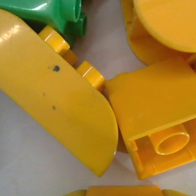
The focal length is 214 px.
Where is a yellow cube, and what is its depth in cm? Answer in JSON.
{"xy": [165, 119], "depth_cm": 6.4}
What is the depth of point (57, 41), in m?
0.063
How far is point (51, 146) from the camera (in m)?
0.093
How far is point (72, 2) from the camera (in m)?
0.064
